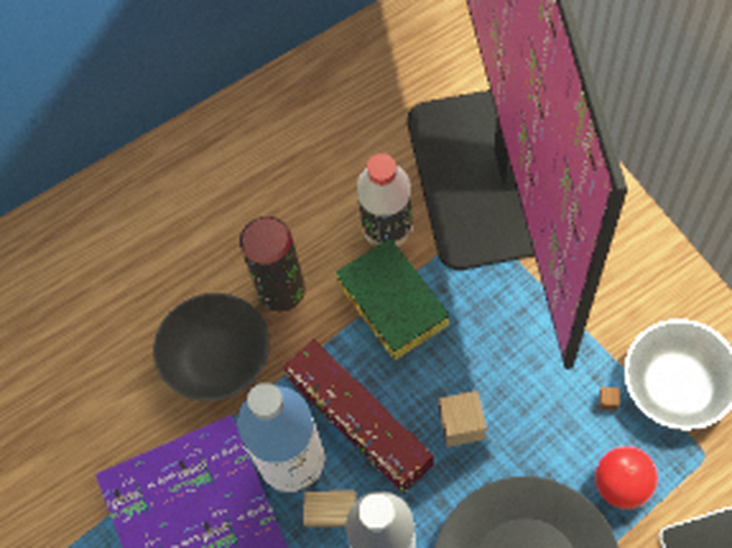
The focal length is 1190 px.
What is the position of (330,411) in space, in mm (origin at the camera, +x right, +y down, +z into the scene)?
(-37, 142, 1222)

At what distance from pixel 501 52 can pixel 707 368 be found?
0.41 metres

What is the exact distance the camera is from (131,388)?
129.0 cm

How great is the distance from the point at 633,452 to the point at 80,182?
0.70 m

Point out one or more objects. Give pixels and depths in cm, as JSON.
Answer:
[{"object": "bottle", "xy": [383, 202], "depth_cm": 124.8}, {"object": "bowl", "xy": [682, 375], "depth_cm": 125.1}]

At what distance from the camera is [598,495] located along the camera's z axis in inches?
47.56

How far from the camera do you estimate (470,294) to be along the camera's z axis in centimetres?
130.9

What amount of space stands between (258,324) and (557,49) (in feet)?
1.71

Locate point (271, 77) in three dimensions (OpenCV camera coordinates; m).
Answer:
(-0.112, -0.234, 1.442)

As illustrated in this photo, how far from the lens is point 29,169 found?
1.35 meters

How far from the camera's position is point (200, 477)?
123.3cm

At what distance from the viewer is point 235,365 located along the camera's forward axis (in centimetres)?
129.0

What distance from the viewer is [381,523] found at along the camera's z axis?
1.02 metres

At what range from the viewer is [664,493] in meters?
1.21
